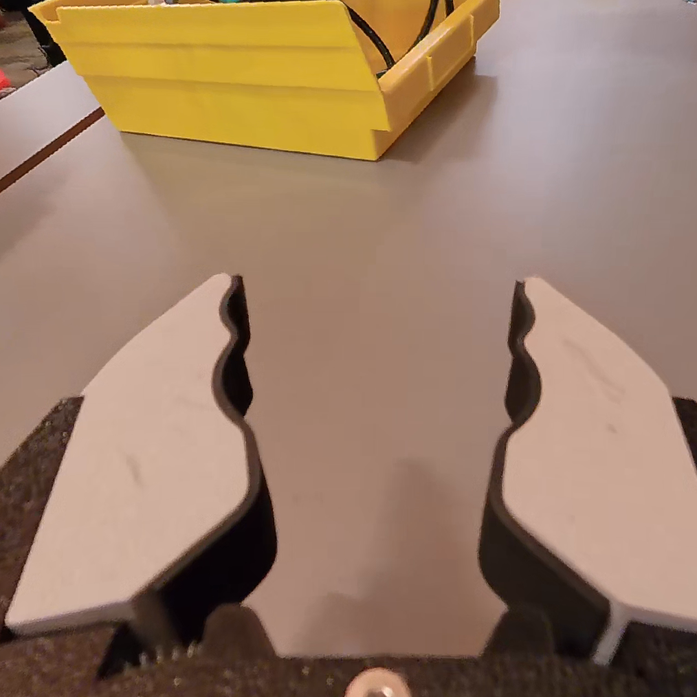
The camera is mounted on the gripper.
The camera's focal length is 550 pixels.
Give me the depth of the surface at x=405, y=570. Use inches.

7.3

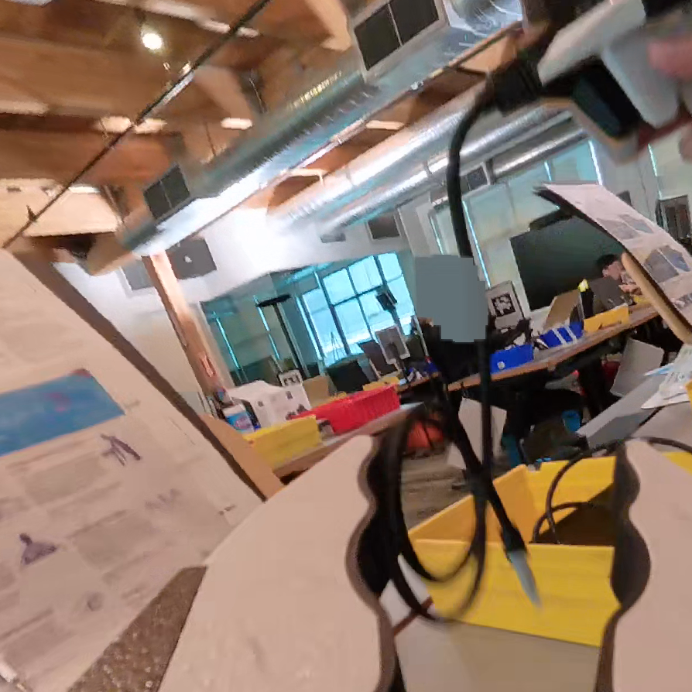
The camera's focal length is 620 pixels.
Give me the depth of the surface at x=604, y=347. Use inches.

154.9

